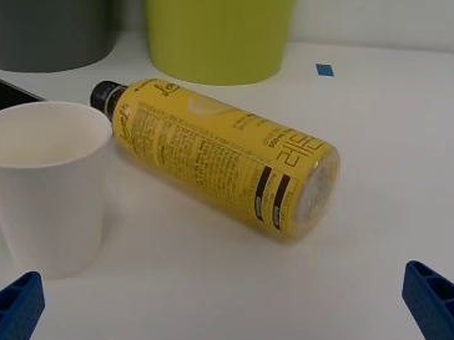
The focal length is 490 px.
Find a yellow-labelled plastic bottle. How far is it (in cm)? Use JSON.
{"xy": [272, 178], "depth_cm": 29.3}
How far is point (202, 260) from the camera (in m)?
0.298
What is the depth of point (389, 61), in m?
0.641
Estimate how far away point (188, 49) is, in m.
0.517
